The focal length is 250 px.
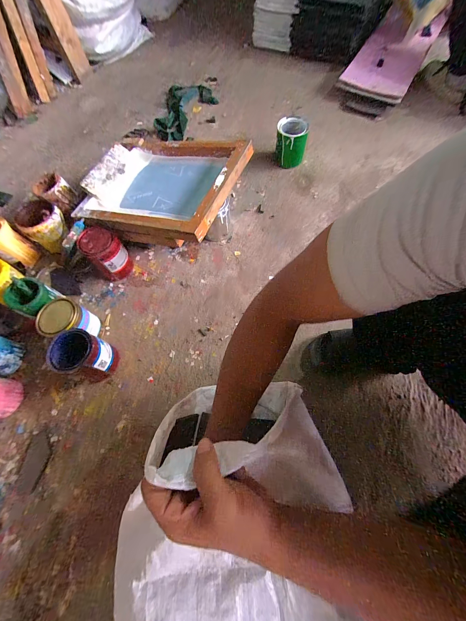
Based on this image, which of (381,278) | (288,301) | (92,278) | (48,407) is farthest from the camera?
(92,278)

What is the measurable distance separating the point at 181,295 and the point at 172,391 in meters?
0.287

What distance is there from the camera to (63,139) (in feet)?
4.101

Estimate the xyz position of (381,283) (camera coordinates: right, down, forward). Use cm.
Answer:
(13.5, -2.5, 22.5)

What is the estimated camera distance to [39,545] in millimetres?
557

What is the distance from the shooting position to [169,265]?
814 millimetres

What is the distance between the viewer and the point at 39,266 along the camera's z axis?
824mm

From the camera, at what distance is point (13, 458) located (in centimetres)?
61.2

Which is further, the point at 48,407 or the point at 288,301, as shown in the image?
the point at 48,407

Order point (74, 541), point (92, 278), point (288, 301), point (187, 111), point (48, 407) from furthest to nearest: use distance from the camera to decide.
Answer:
point (187, 111) → point (92, 278) → point (48, 407) → point (74, 541) → point (288, 301)

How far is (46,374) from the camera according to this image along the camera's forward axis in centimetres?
68.2

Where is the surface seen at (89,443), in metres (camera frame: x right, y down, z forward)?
(-0.366, 0.339, 0.630)

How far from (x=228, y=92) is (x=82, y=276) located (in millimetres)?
941

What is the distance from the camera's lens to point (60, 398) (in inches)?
26.31

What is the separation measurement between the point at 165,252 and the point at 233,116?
646 millimetres

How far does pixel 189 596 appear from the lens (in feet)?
0.925

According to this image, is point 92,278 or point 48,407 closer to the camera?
point 48,407

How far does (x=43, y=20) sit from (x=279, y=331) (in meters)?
1.619

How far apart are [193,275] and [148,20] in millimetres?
1603

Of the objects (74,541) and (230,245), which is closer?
(74,541)

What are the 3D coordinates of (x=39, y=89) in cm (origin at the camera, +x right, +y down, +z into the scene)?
(-88.7, -101.2, 113.3)

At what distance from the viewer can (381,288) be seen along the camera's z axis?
22.8cm

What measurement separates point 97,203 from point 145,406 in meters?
0.620
